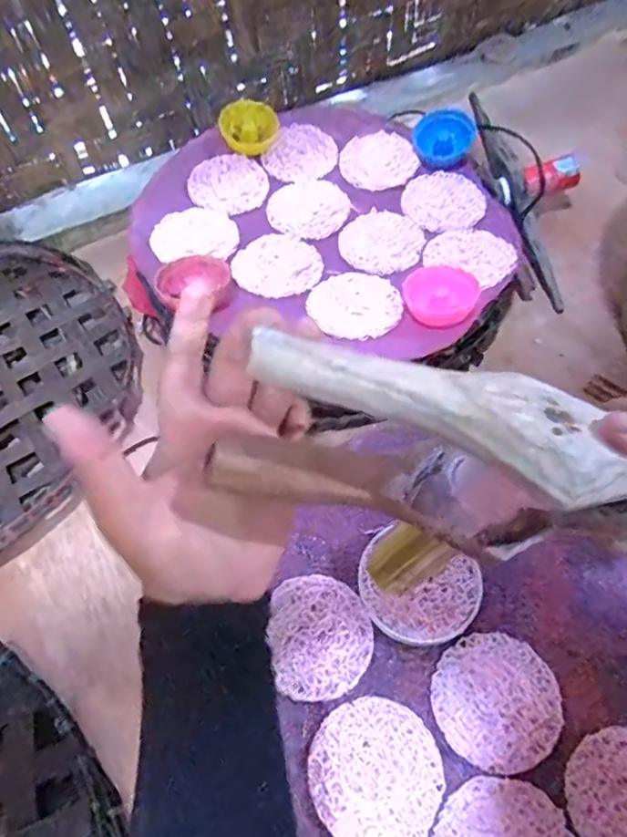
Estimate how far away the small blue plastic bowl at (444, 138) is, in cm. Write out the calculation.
Opposite edges: (411, 135), (477, 135)
True size ≈ 6.9 cm
Apparent size = 477 − 411 = 66 px
Focal length ≈ 580 px
Distance from the camera = focal length × true size ÷ apparent size = 580 × 6.9 ÷ 66 = 60.6 cm
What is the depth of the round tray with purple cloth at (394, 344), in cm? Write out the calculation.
Opposite edges: (130, 256), (521, 256)
True size ≈ 39.5 cm
Apparent size = 521 − 130 = 391 px
Distance from the camera = focal length × true size ÷ apparent size = 580 × 39.5 ÷ 391 = 58.6 cm
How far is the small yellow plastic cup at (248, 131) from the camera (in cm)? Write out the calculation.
Opposite edges: (218, 127), (279, 127)
True size ≈ 6.6 cm
Apparent size = 279 − 218 = 61 px
Distance from the camera = focal length × true size ÷ apparent size = 580 × 6.6 ÷ 61 = 62.8 cm
